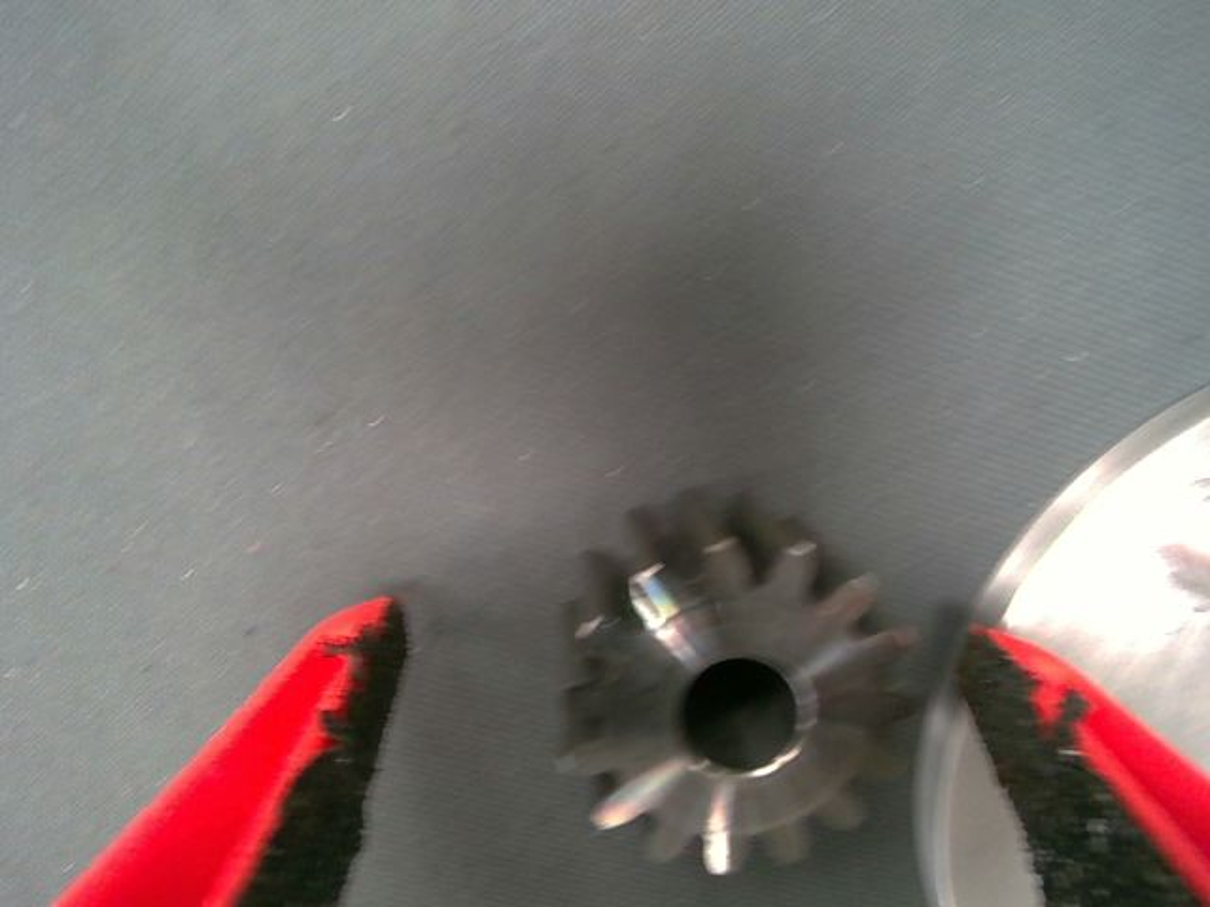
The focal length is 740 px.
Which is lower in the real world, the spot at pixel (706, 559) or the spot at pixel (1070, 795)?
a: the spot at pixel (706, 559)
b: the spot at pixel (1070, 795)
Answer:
a: the spot at pixel (706, 559)
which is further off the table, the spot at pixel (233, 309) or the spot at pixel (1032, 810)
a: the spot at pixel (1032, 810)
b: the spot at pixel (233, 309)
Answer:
a: the spot at pixel (1032, 810)
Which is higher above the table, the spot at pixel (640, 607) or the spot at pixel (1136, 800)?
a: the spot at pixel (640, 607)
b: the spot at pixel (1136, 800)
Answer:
b: the spot at pixel (1136, 800)
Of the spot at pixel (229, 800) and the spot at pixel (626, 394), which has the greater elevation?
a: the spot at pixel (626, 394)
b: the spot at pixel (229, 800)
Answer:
b: the spot at pixel (229, 800)
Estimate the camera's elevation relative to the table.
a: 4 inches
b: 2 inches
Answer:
a: 4 inches
